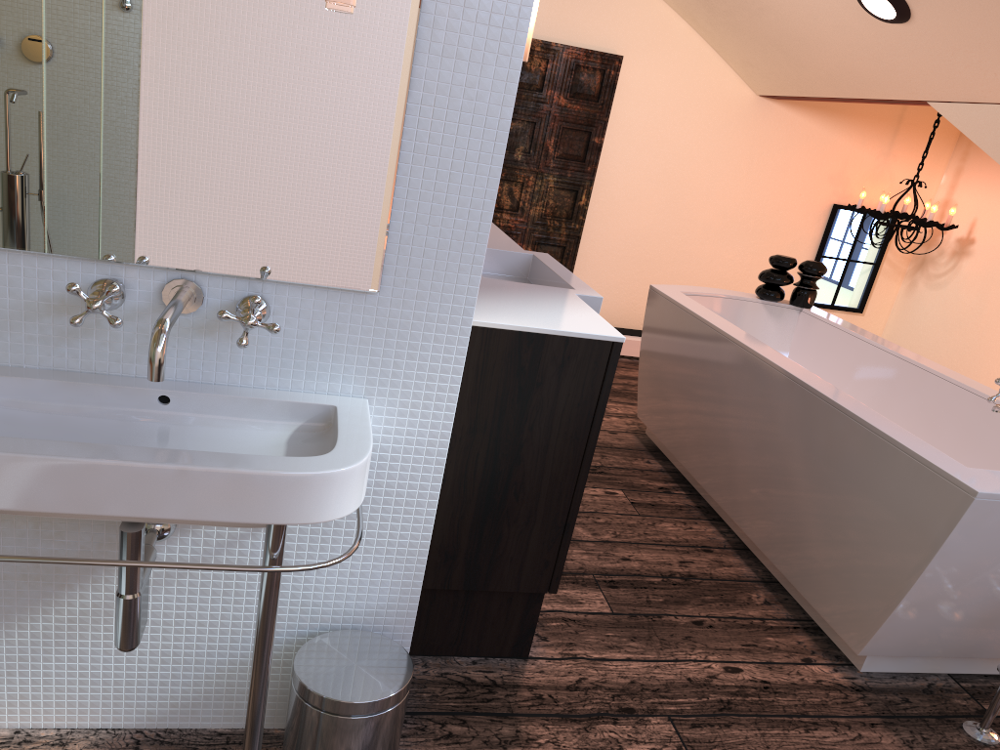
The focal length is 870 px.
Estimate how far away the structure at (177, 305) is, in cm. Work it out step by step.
Edge pixels: (71, 324), (279, 325)
Physical size: about 30.5 cm
Apparent size = sqrt((279 - 71)^2 + (325 - 324)^2) = 208 px
Distance from the camera = focal length * physical size / apparent size = 870 * 30.5 / 208 = 127.6 cm
